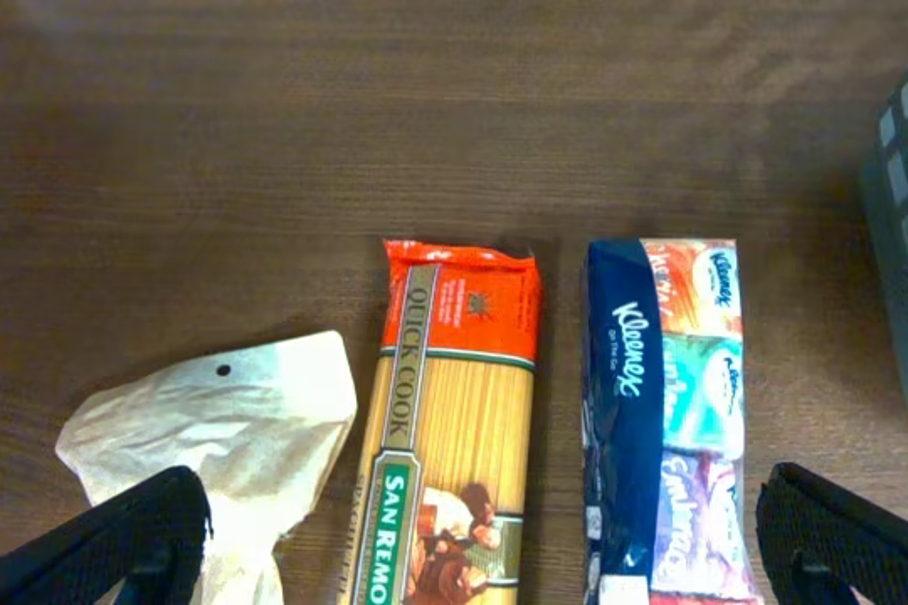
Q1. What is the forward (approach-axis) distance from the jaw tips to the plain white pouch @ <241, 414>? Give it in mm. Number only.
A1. 163

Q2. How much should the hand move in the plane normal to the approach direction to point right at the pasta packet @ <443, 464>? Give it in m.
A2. left: 0.026 / down: 0.114

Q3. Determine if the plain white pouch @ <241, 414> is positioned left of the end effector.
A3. Yes

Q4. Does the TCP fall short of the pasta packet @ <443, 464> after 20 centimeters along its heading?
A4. No

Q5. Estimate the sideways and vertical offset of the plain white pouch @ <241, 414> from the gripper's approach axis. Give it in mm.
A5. left: 136 / down: 107

